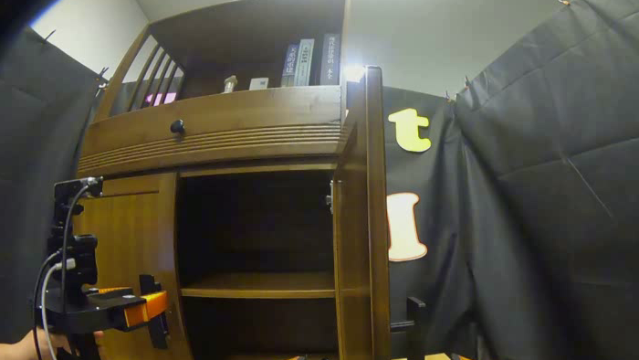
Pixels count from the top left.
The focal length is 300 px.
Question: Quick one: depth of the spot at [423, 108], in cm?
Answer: 144.4 centimeters

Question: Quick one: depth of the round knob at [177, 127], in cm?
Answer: 47.2 centimeters

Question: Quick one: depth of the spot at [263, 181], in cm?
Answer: 56.2 centimeters

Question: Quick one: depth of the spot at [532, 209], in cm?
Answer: 71.3 centimeters

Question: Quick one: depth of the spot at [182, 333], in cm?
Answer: 39.7 centimeters

